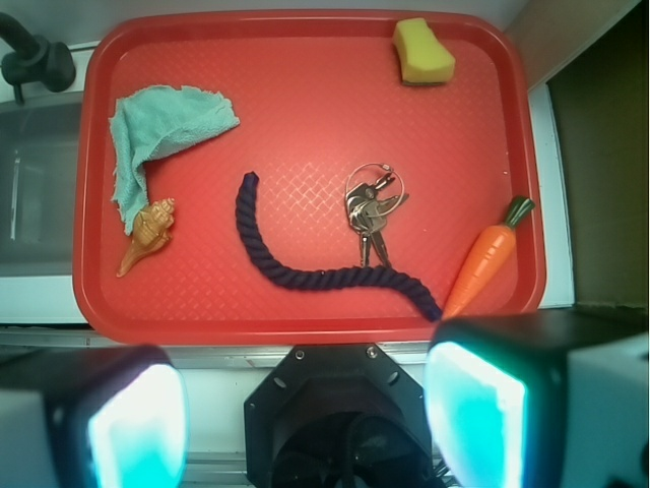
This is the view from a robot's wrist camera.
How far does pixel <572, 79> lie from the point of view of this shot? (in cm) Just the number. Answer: 29.4
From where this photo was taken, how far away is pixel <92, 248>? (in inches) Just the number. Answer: 11.2
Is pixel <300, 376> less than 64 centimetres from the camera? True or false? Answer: True
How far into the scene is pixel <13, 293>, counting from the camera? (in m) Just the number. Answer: 0.293
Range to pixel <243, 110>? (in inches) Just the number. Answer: 12.1
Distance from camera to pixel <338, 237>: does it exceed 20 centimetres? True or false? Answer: True
